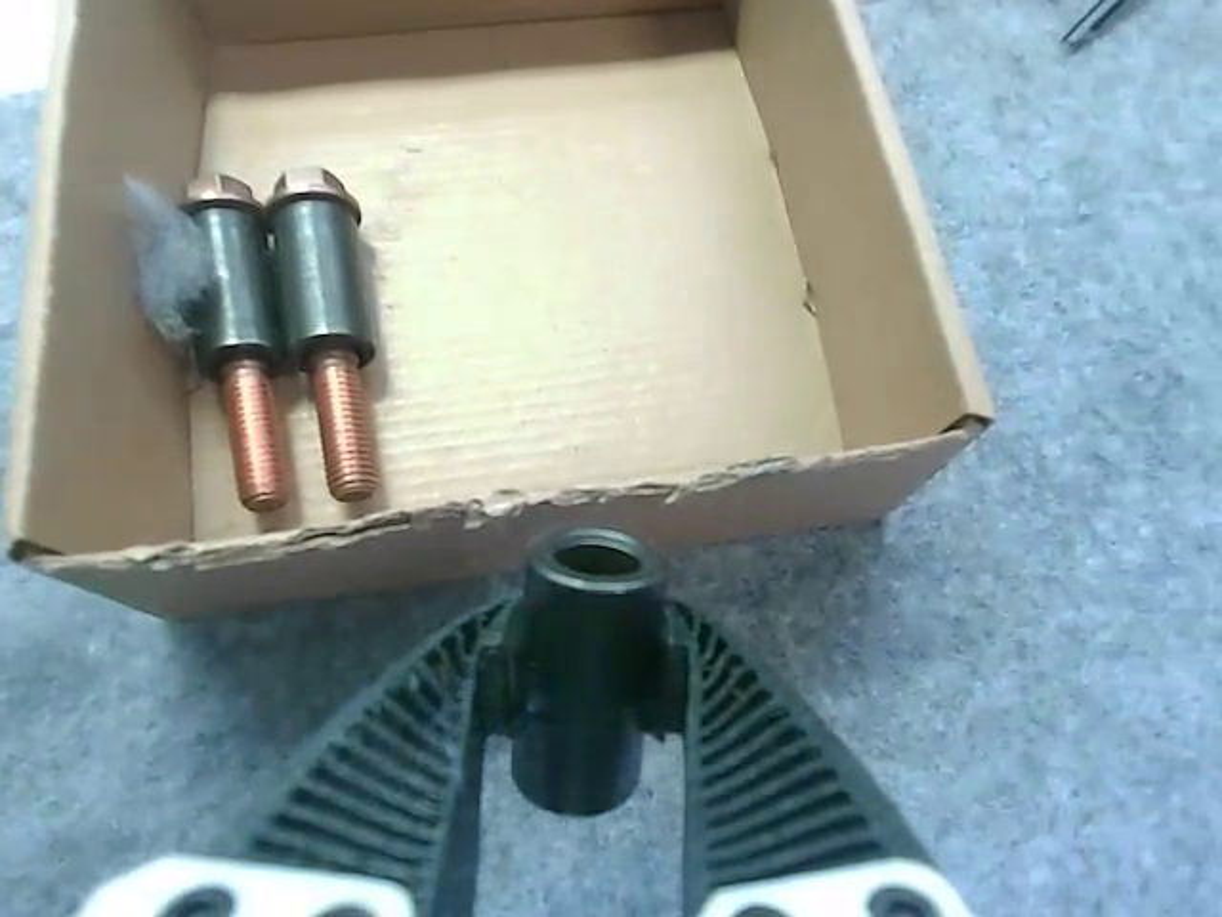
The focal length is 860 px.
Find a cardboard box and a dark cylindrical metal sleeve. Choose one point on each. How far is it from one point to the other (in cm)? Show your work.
Cardboard box: pixel (673, 323), depth: about 19.8 cm
Dark cylindrical metal sleeve: pixel (587, 625), depth: about 11.2 cm
Gap across the image: about 5.5 cm
Depth gap = 19.8 - 11.2 = 8.6 cm
Total distance = sqrt(gap across the image^2 + depth gap^2) = sqrt(5.5^2 + 8.6^2) = 10.2 cm
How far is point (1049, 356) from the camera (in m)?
0.20
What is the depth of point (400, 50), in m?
0.22
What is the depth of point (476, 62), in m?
0.22
